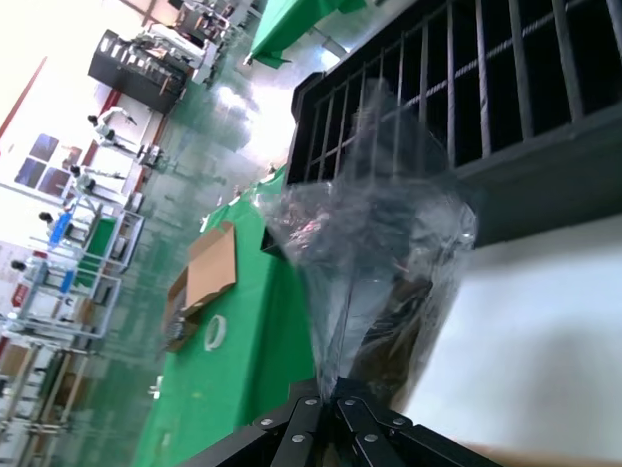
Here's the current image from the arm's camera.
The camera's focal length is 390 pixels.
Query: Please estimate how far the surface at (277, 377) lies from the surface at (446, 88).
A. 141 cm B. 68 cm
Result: B
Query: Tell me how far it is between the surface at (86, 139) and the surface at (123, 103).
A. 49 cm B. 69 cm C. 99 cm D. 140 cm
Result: C
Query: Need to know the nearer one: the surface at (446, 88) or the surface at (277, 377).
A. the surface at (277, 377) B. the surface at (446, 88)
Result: B
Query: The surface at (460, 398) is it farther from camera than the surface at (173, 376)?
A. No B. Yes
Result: A
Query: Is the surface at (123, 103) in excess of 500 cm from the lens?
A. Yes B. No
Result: A
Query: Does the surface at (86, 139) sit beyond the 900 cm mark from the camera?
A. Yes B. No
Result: B
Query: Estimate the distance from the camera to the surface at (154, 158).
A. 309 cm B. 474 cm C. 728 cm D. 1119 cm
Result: C
